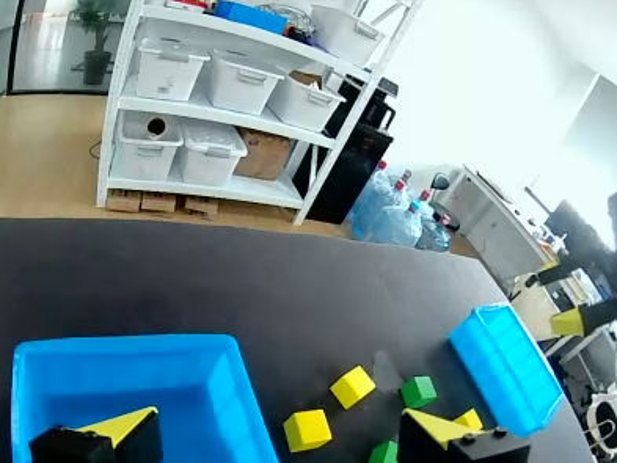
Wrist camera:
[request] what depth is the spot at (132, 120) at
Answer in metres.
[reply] 1.252 metres
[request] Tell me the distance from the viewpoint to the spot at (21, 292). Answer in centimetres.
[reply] 23.7 centimetres
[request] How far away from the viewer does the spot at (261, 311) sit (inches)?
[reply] 14.5 inches
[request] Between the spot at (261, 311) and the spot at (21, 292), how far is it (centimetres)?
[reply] 27.3 centimetres
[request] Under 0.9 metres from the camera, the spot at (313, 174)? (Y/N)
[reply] N
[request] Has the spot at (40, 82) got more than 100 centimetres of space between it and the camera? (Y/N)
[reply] Y
